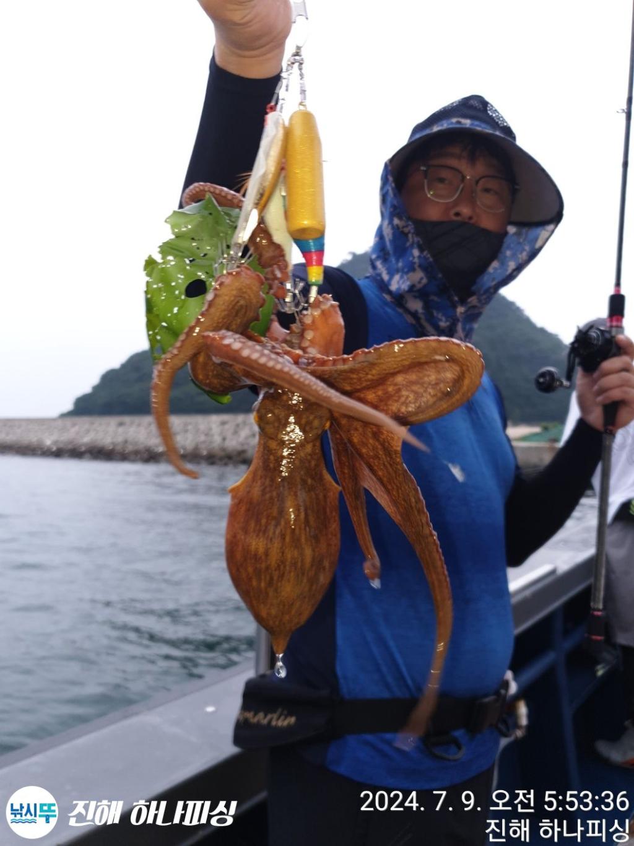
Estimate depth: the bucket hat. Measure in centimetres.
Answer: roughly 135 cm
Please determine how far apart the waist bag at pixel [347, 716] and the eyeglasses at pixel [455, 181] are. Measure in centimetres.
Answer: roughly 77 cm
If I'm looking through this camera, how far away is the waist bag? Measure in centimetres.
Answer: roughly 131 cm
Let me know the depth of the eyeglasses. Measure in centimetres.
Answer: roughly 140 cm
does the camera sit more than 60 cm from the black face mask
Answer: yes
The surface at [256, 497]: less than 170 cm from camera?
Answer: yes
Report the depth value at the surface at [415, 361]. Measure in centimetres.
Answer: roughly 85 cm
